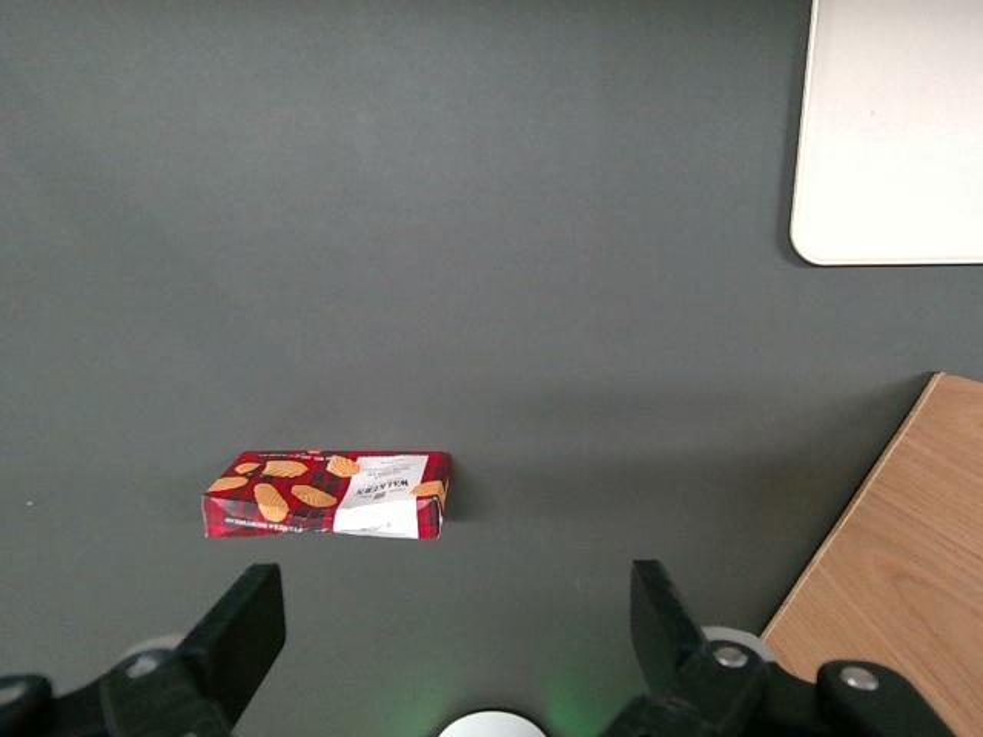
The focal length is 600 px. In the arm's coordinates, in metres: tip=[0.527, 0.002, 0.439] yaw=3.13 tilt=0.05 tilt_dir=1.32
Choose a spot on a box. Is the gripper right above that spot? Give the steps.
Box: at (354, 492)
Where the gripper would land: (485, 337)
Offset right in the picture ≈ -0.124 m
Offset up in the picture ≈ -0.134 m
Picture right, in the arm's axes = (cos(yaw), sin(yaw)) = (cos(3.13), sin(3.13)) = (-1.000, 0.012)
Picture up, in the arm's axes = (-sin(yaw), cos(yaw)) = (-0.012, -1.000)
Move = offset right · picture right + offset up · picture up = -0.124 · (-1.000, 0.012) + (-0.134) · (-0.012, -1.000) = (0.126, 0.133) m
Target = tip + move = (0.527, 0.002) + (0.126, 0.133) = (0.653, 0.135) m
Length of the move = √(0.126² + 0.133²) = 0.183 m
Lined up (within 0.02 m)? 0.183 ≥ 0.02, so no
